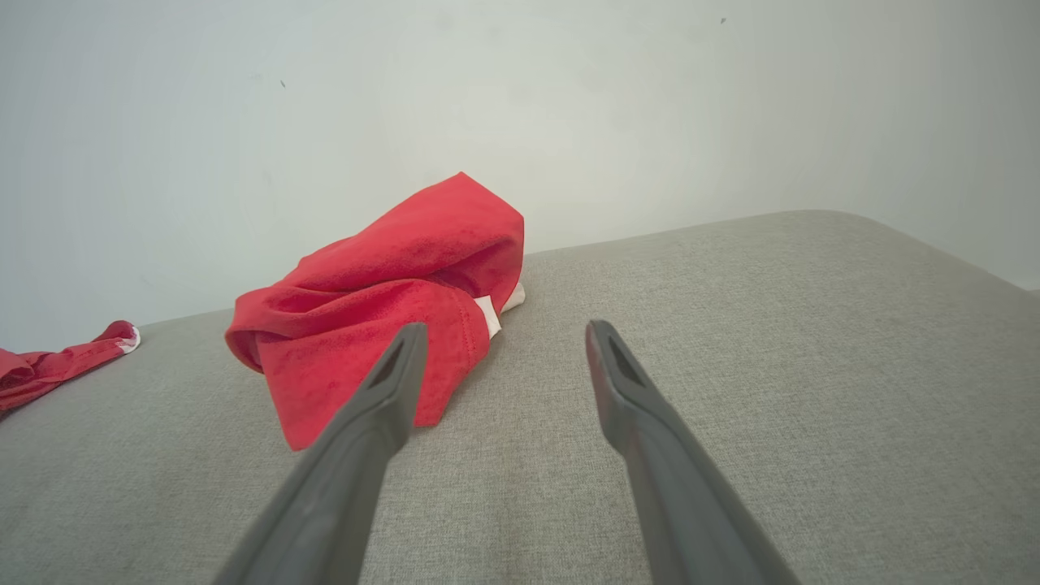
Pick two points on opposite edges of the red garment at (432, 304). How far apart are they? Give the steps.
Actual span ≈ 18.4 cm
Endpoints: (272, 396), (522, 253)
Span in the image = √((522 − 272)² + (396 − 253)²) = 288 px
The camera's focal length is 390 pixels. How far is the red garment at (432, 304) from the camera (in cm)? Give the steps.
Distance = focal length × actual span / span in the image = 390 × 18.4 / 288 = 24.9 cm
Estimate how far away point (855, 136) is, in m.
0.522
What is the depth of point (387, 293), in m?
0.240
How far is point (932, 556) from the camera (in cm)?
14.1
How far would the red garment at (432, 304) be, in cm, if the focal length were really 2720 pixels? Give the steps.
Distance = focal length × actual span / span in the image = 2720 × 18.4 / 288 = 173.8 cm
